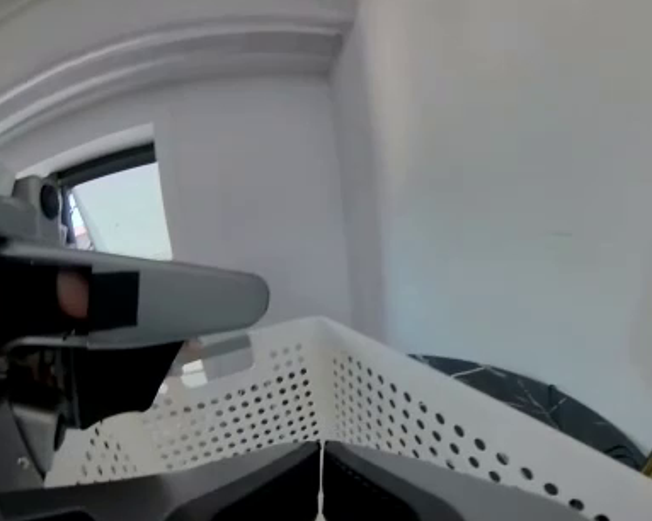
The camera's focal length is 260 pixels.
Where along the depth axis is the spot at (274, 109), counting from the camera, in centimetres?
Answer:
The camera is 147.6 centimetres from the spot at (274, 109).
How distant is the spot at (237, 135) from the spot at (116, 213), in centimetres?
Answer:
Roughly 102.1 centimetres.
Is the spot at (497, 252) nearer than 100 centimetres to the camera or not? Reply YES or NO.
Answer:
YES
